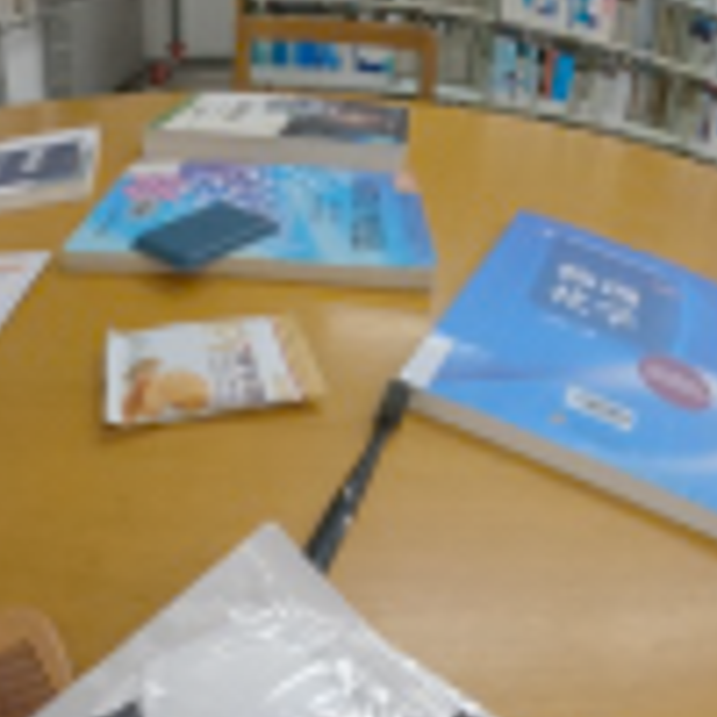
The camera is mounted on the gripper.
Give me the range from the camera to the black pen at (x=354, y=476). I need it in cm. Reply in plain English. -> It's about 27.2 centimetres away.
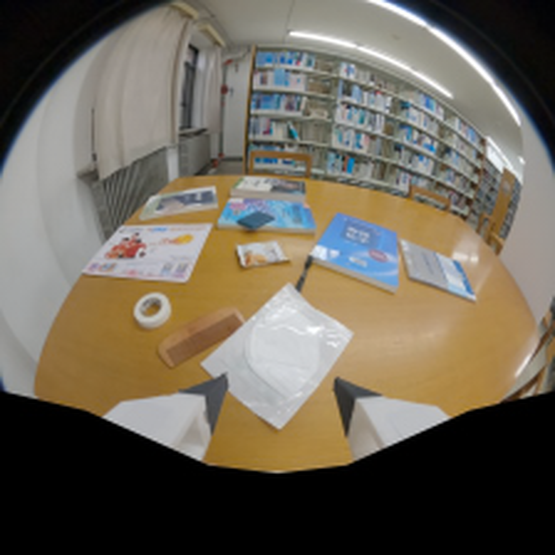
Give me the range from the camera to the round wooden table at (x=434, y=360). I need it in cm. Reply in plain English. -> It's about 28.5 centimetres away.
